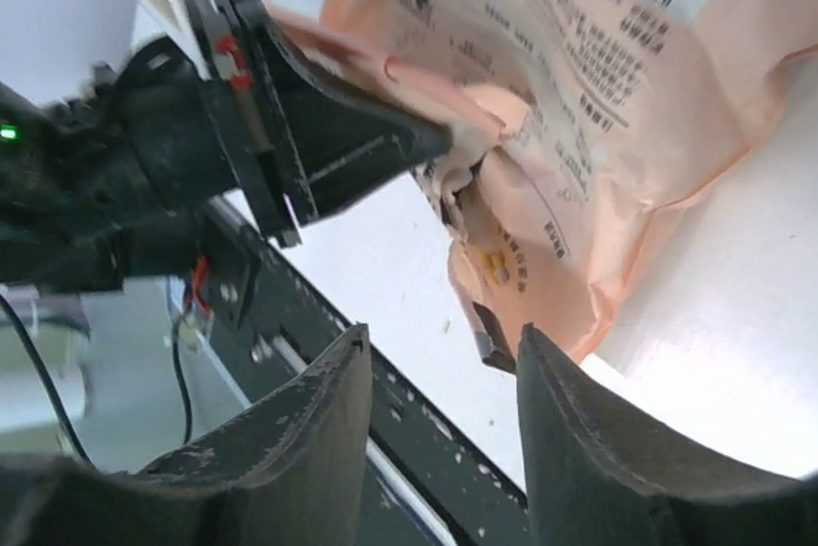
> How far away does the bag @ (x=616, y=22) sit from the point where this was shot?
A) 20.4 cm
B) 37.8 cm
A
> What lateral offset do the fingertips have to make up to be aligned with the bag?
A) 5.5 cm left
B) 5.5 cm right
B
